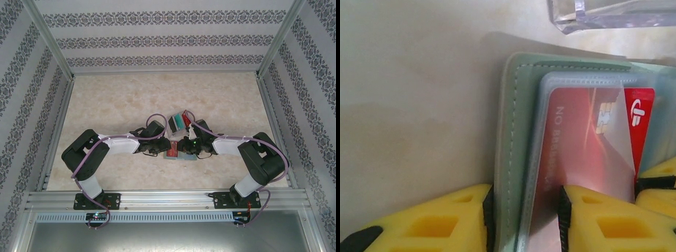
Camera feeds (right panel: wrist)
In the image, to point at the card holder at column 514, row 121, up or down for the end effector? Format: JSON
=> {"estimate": "up"}
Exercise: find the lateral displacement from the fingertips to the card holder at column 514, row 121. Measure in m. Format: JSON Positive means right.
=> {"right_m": -0.004}
